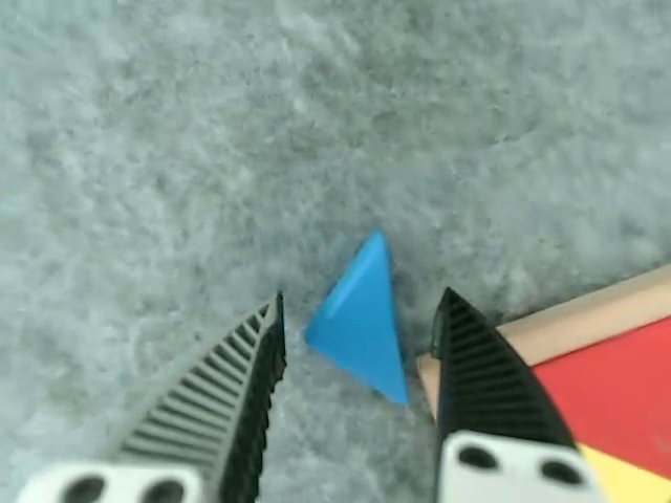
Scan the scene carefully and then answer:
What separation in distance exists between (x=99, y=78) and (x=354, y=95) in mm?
62

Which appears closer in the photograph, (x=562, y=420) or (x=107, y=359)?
(x=562, y=420)

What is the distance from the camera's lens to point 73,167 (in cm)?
11.6

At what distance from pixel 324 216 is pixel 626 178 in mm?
80

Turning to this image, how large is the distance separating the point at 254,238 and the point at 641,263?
104 millimetres

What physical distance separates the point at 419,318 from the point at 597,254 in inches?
1.98

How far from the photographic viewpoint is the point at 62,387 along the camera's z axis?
12.3cm

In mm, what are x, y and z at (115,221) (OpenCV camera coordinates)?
(-51, -6, 117)

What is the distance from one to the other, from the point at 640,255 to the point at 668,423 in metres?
0.046

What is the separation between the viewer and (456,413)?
0.278 ft

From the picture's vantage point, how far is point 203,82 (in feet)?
0.381

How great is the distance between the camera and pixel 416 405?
0.433 ft

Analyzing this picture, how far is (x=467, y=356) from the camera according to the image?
0.098m

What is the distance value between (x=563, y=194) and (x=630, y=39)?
0.136 ft

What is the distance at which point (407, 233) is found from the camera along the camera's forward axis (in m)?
0.124

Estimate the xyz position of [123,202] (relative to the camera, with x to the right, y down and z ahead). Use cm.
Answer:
(-4.9, -1.1, 11.7)

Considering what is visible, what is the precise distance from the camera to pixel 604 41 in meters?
0.119

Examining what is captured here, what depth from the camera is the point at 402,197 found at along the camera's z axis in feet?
0.401

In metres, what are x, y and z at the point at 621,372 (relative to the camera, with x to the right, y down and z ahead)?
(0.076, 0.032, 0.124)

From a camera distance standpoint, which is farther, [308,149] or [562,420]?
[308,149]

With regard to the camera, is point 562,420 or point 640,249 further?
point 640,249
